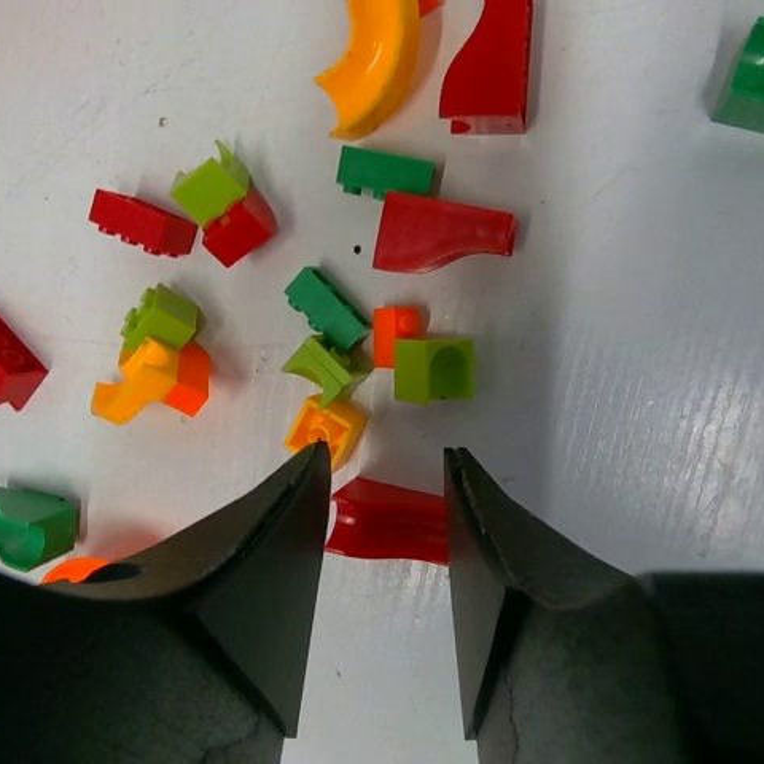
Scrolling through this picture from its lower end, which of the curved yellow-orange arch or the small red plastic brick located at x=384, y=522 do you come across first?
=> The small red plastic brick.
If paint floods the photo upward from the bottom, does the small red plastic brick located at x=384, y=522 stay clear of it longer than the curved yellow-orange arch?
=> No.
